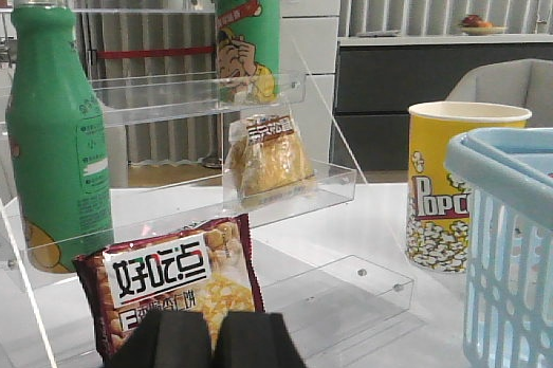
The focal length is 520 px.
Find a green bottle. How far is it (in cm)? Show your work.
Pixel: (61, 147)
Opposite edges: (9, 143), (105, 129)
Apparent size = √((105 - 9)² + (143 - 129)²) = 97 px
True size ≈ 6.4 cm
Depth = focal length × true size / apparent size = 520 × 6.4 / 97 = 34.3 cm
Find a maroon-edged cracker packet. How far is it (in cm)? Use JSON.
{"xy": [177, 280], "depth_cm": 37.3}
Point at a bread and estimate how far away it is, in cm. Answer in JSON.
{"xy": [266, 155], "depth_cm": 47.7}
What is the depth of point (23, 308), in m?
0.54
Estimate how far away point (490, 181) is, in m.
0.32
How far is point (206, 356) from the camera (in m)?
0.10
